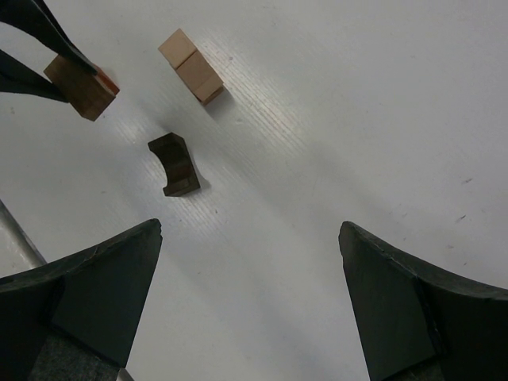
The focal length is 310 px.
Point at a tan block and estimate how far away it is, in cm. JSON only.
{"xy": [178, 48], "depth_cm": 30.2}
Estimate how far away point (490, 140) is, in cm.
29.4
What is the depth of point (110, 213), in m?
0.35
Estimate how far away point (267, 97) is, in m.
0.33
